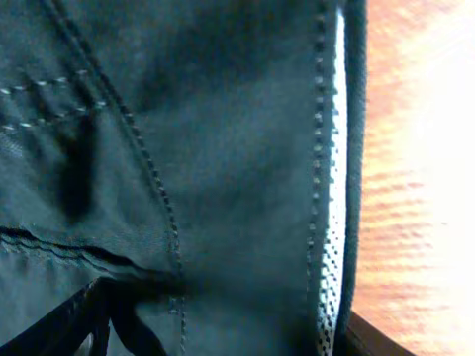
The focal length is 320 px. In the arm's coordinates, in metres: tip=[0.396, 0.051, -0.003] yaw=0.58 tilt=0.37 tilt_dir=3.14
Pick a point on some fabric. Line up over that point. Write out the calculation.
Fabric: pixel (114, 124)
Going straight down, the gripper lands at: (212, 287)
Gap right in the picture: about -0.034 m
Gap up in the picture: about 0.049 m
Picture right, in the arm's axes = (cos(yaw), sin(yaw)) = (cos(0.58), sin(0.58)) = (0.836, 0.548)
Picture up, in the arm's axes = (-sin(yaw), cos(yaw)) = (-0.548, 0.836)
Move = gap right * picture right + gap up * picture up = -0.034 * (0.836, 0.548) + 0.049 * (-0.548, 0.836) = (-0.055, 0.022) m
New position = tip + move = (0.396, 0.051) + (-0.055, 0.022) = (0.341, 0.073) m
Length of the move = sqrt((-0.055)^2 + 0.022^2) = 0.059 m
Already lined up (within 0.02 m)? 0.059 >= 0.02, so no
